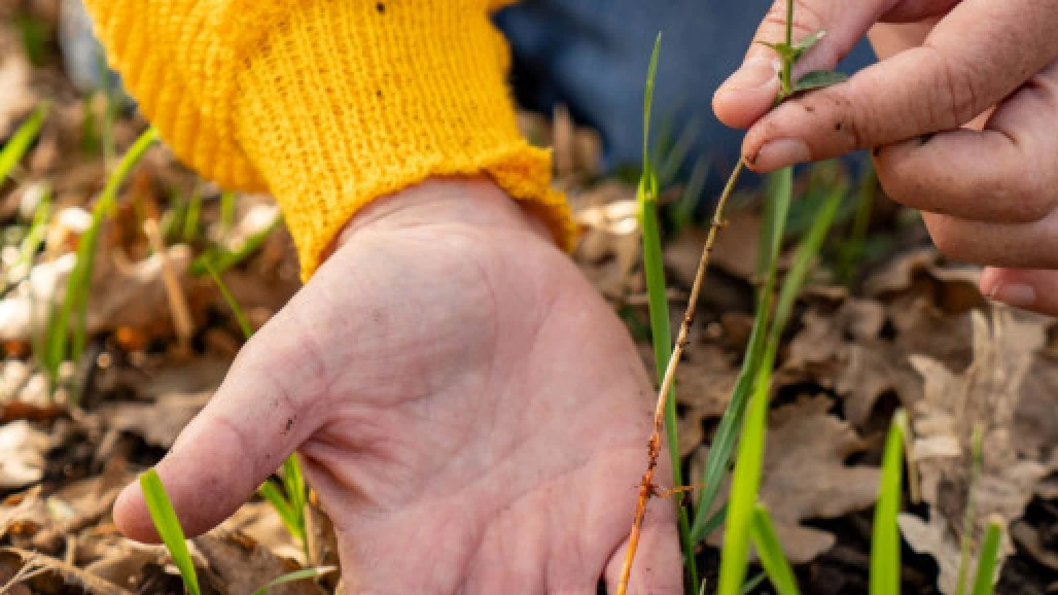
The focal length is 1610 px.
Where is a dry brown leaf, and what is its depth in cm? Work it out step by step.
Pixel: (957, 431)
Edges: (940, 590), (1004, 311)
Size in the image = sqrt((1004 - 940)**2 + (590 - 311)**2) = 286 px
Real size ~ 7.5 cm
Distance = focal length * real size / size in the image = 1610 * 7.5 / 286 = 42.2 cm
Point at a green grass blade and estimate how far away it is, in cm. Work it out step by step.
Pixel: (659, 296)
Edges: (659, 35), (693, 588)
Size in the image = sqrt((693 - 659)**2 + (588 - 35)**2) = 554 px
Real size ~ 12.2 cm
Distance = focal length * real size / size in the image = 1610 * 12.2 / 554 = 35.5 cm
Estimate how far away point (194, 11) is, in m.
0.43
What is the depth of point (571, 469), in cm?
38.7
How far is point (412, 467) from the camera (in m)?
0.37
